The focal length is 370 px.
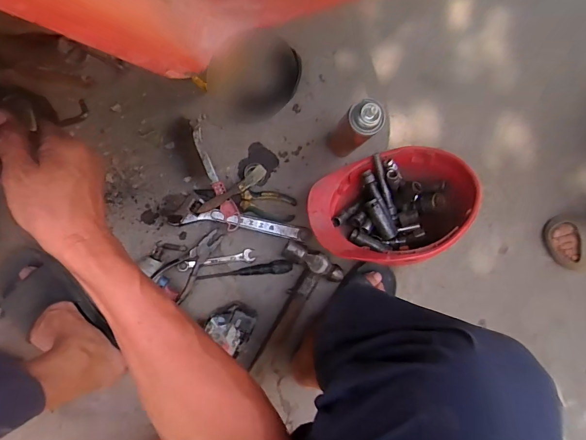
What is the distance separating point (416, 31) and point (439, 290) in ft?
1.78

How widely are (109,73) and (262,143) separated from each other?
310 millimetres

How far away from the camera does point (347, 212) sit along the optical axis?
0.68 m

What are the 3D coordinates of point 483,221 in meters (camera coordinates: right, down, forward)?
(0.408, 0.004, 0.791)

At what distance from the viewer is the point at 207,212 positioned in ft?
2.30

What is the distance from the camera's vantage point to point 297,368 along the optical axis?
67.3 centimetres

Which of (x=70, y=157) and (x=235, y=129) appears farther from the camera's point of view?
(x=235, y=129)

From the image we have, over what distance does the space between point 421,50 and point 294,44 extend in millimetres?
274

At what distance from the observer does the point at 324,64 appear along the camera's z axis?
29.36 inches

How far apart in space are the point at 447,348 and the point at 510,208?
23.97 inches

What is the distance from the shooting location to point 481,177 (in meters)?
0.83

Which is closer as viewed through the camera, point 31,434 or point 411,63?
point 31,434

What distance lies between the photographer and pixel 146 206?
2.273 ft

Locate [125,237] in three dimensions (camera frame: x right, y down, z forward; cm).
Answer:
(-31.6, 3.3, 69.7)

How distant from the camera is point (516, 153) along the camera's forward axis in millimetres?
791

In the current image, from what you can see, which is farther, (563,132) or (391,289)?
(563,132)

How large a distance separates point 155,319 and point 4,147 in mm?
188

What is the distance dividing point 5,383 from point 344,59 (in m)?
0.76

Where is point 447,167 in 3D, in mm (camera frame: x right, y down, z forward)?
(281, -96, 674)

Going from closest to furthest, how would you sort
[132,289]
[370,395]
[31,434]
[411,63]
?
1. [370,395]
2. [132,289]
3. [31,434]
4. [411,63]

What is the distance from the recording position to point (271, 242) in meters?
0.72

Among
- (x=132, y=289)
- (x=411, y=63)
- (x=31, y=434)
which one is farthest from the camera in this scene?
(x=411, y=63)

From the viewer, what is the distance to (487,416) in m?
0.24
